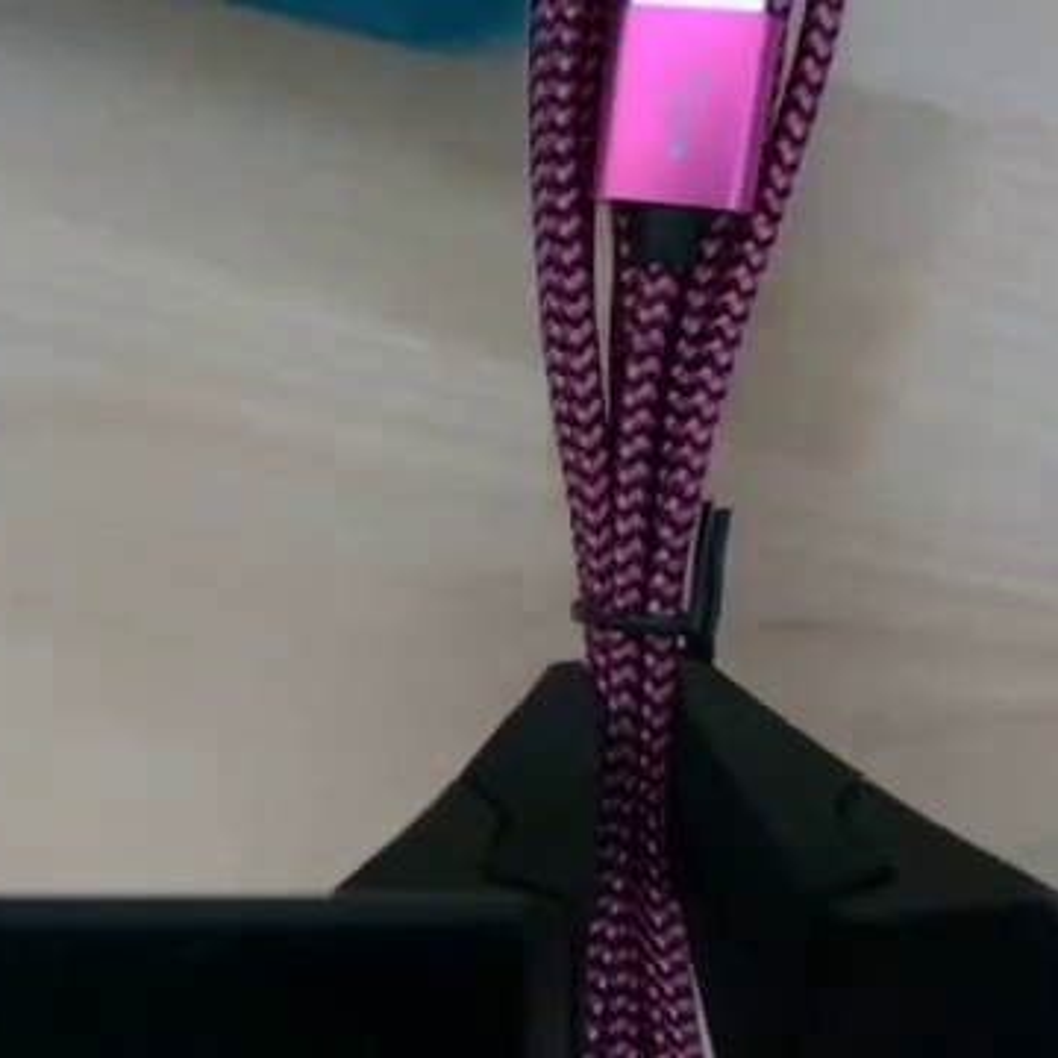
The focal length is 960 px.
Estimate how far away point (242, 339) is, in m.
0.148
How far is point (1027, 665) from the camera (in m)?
0.127
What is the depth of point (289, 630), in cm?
15.1
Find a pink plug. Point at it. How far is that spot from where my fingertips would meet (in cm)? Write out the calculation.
Where the fingertips would meet: pixel (619, 699), depth ≈ 10.9 cm
Pink plug: pixel (695, 104), depth ≈ 8.8 cm
Forward = object depth - fingertip depth = 8.8 - 10.9 = -2.1 cm
Right of the fingertips ≈ 0.5 cm
Down from the fingertips ≈ -5.9 cm
Distance = √(forward² + right² + down²) = √((-2.1)² + 0.5² + (-5.9)²) = 6.3 cm
